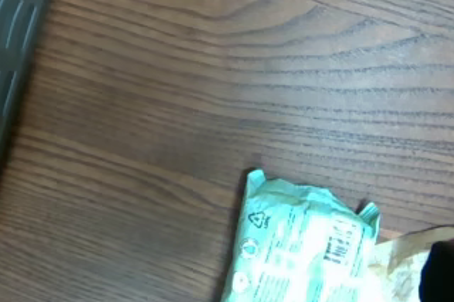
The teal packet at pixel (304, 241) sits 179 mm from the gripper's fingertips.
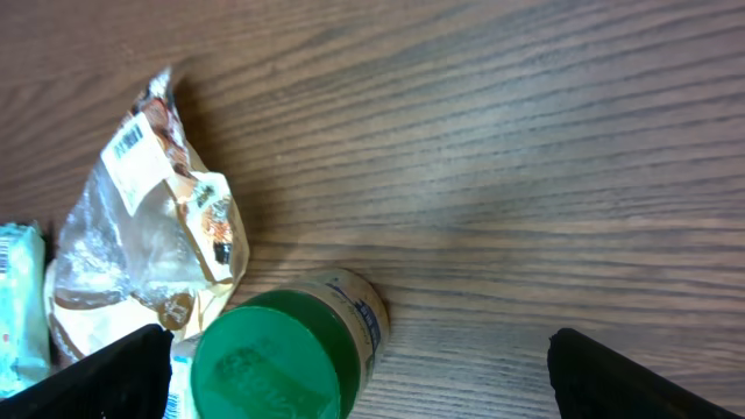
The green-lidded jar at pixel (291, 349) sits 58 mm from the gripper's fingertips.
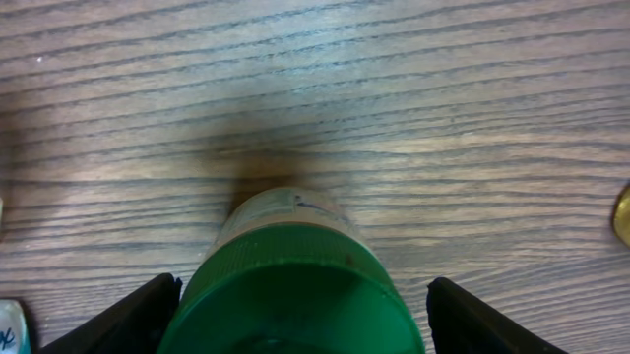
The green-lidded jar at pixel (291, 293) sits 28 mm from the gripper's fingertips.
